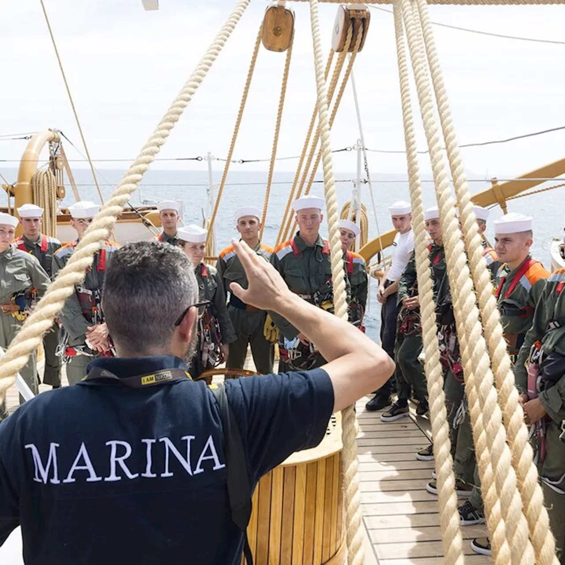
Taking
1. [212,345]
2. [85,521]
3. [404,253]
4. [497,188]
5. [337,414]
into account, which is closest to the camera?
[85,521]

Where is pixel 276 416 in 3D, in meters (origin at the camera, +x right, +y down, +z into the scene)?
(-0.01, 0.25, 1.04)

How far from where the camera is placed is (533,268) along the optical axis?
9.90ft

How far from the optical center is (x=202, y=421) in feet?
3.34

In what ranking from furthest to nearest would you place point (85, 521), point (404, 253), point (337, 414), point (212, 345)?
point (404, 253)
point (212, 345)
point (337, 414)
point (85, 521)

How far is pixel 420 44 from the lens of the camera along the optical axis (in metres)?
1.87

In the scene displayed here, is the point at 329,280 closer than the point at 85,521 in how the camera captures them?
No

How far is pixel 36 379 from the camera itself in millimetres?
4684

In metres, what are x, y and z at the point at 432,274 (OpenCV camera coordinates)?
(1.00, -0.05, 3.73)

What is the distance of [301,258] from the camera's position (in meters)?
3.93

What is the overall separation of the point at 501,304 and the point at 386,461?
1.40 metres

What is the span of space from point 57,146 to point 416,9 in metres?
9.25

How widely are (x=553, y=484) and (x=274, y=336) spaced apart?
7.25 feet

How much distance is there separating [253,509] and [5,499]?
1.62 meters

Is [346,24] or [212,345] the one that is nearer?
[346,24]

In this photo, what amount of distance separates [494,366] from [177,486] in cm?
72

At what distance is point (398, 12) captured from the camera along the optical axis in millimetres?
2170

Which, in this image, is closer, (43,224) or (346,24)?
(346,24)

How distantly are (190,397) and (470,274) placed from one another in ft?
2.93

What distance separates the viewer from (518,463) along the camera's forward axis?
3.48 feet

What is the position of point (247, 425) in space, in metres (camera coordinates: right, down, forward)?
(-0.06, 0.27, 1.04)

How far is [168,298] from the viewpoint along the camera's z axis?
1.11 m

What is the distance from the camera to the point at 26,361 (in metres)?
1.11
